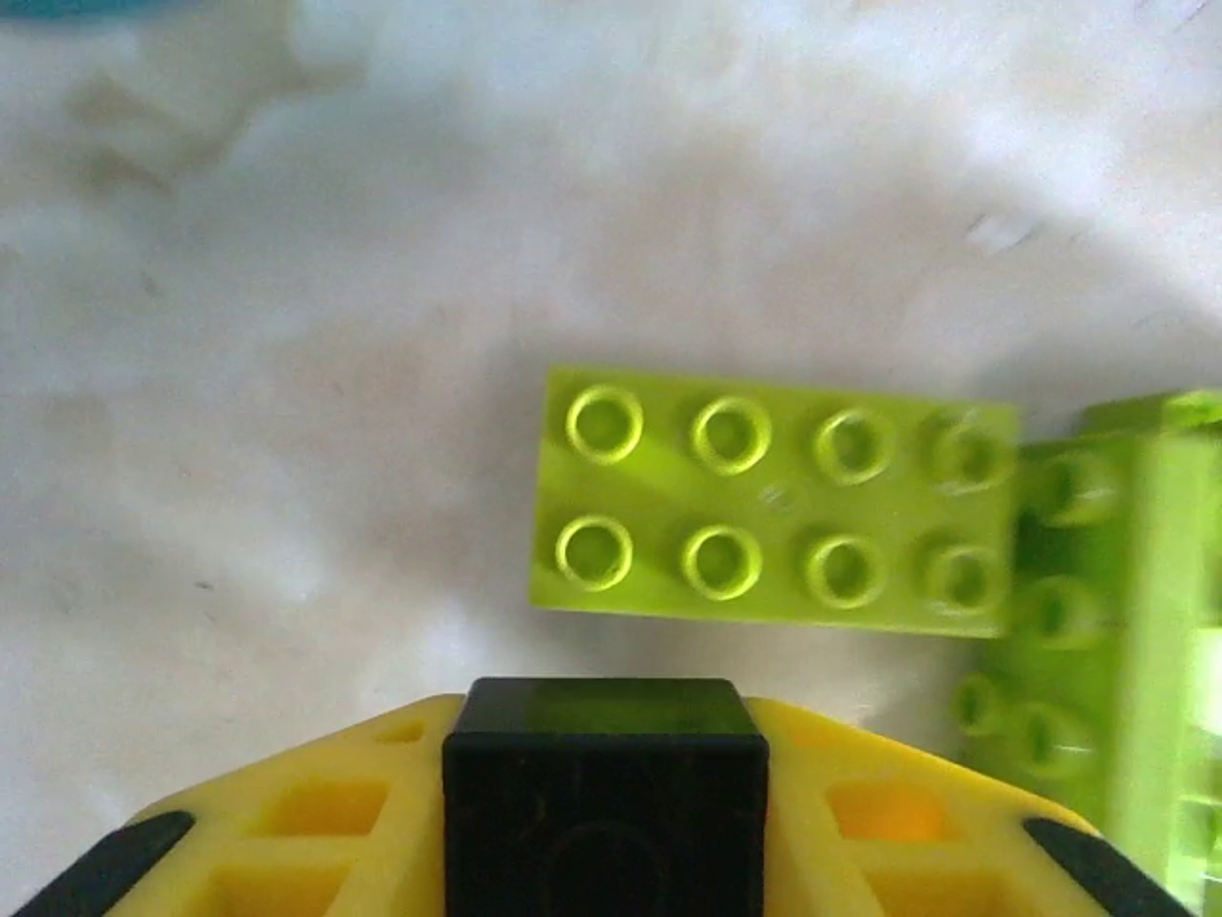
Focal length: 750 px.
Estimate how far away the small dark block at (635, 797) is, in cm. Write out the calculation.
Actual size ≈ 3.0 cm
Edge pixels: (445, 797), (766, 797)
Apparent size = 766 - 445 = 321 px
Depth = focal length · actual size / apparent size = 750 · 3.0 / 321 = 7.0 cm
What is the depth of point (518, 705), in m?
0.08
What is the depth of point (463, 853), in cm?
7.1
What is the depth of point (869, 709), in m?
0.12
